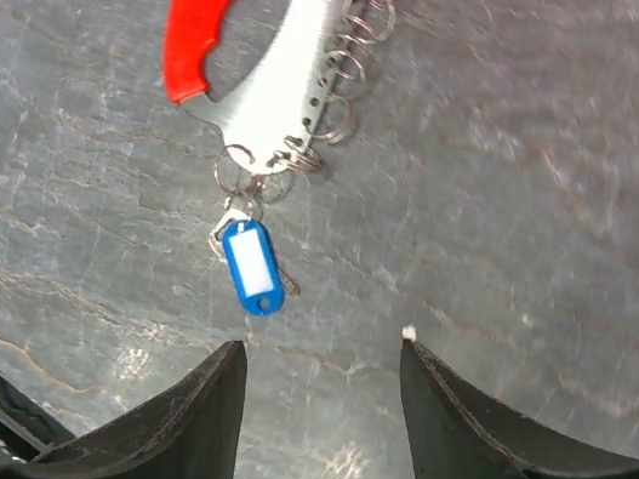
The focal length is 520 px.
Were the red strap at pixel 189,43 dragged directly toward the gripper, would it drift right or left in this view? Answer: right
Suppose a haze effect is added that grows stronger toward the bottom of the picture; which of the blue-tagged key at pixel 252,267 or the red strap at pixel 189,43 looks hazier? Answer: the blue-tagged key
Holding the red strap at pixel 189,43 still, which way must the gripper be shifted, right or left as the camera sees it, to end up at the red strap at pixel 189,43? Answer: left
